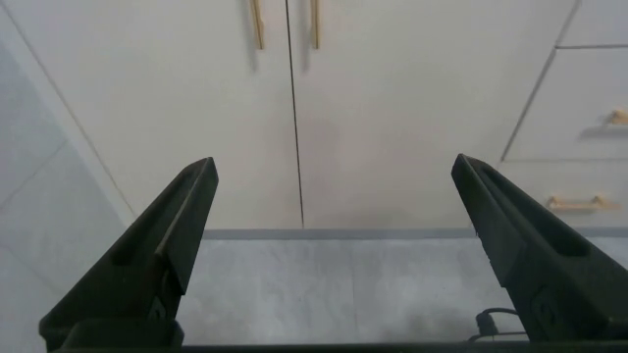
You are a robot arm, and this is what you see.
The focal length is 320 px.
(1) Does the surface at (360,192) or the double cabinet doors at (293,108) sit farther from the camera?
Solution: Looks like the surface at (360,192).
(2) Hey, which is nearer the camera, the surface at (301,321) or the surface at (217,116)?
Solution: Should be the surface at (217,116).
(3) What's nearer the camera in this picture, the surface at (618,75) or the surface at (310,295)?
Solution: The surface at (618,75), I think.
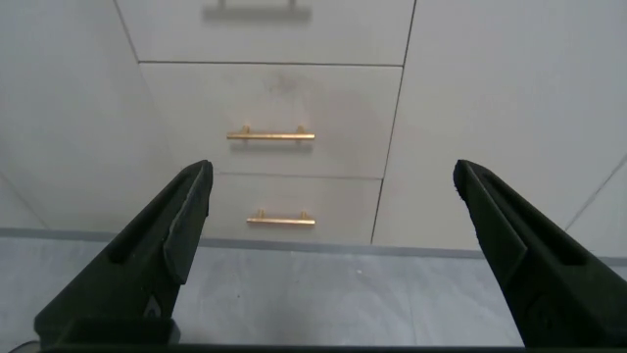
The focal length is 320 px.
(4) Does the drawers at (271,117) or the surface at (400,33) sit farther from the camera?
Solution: Looks like the drawers at (271,117).
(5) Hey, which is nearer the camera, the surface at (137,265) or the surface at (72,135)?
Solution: Should be the surface at (137,265).
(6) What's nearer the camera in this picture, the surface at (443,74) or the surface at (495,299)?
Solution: The surface at (443,74), I think.
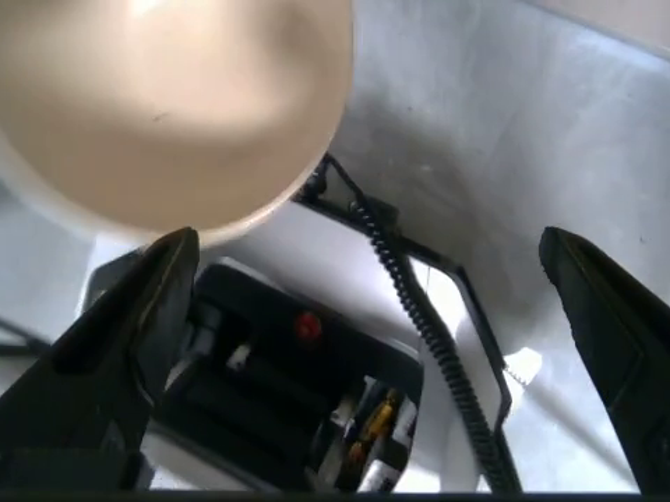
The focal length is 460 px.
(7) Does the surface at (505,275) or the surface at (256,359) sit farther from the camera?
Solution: Looks like the surface at (505,275).
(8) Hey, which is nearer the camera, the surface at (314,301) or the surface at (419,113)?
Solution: Should be the surface at (314,301).
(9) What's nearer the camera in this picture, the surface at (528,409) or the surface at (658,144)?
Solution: The surface at (658,144), I think.
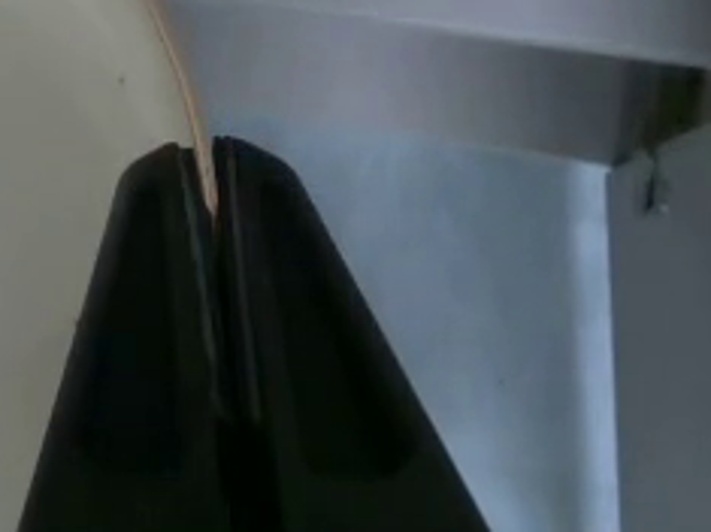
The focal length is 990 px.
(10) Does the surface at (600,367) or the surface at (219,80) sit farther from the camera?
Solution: Looks like the surface at (600,367).
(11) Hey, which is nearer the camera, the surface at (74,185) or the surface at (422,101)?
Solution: Should be the surface at (74,185).
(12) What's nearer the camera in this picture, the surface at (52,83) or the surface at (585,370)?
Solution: The surface at (52,83), I think.
